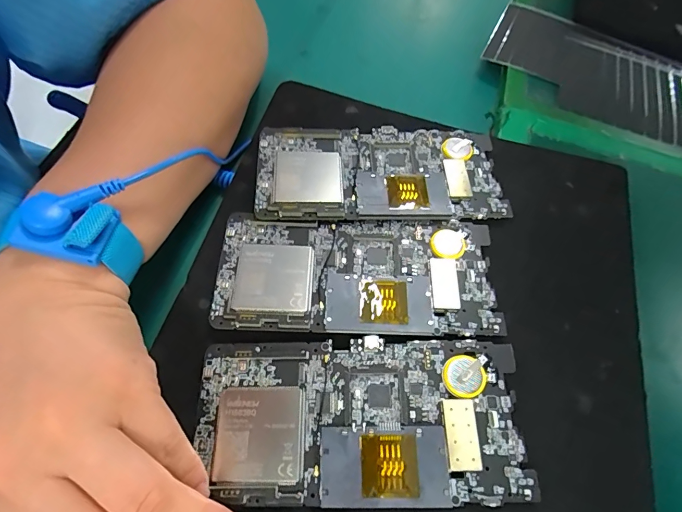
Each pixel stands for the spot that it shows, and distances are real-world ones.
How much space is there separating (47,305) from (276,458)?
11.6cm

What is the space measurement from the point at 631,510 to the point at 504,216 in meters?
0.154

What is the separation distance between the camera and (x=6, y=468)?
0.121 meters

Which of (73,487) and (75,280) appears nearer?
(73,487)

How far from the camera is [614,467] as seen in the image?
0.179 meters

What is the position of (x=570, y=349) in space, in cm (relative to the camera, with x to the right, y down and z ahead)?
(11.9, 4.8, 20.1)

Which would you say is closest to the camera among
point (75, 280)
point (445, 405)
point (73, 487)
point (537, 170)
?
point (73, 487)

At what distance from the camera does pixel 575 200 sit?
0.246 metres

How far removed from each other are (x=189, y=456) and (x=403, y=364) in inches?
4.13

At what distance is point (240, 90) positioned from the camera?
237mm

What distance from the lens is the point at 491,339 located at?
200 millimetres

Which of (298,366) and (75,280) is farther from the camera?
(298,366)

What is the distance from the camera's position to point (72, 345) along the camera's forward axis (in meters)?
0.144

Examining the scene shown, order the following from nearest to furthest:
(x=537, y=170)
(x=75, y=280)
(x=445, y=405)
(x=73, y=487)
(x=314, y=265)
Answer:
1. (x=73, y=487)
2. (x=75, y=280)
3. (x=445, y=405)
4. (x=314, y=265)
5. (x=537, y=170)

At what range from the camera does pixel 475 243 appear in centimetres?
22.8

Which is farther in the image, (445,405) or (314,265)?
(314,265)

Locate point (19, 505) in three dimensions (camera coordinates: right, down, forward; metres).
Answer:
(-0.101, 0.078, 0.121)

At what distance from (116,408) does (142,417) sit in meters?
0.011

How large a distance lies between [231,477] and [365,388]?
0.240 ft

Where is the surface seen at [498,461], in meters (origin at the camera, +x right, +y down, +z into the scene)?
(0.071, 0.093, 0.176)

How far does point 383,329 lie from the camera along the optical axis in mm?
203

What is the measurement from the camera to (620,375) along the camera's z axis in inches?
7.55

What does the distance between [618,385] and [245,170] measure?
23.8cm
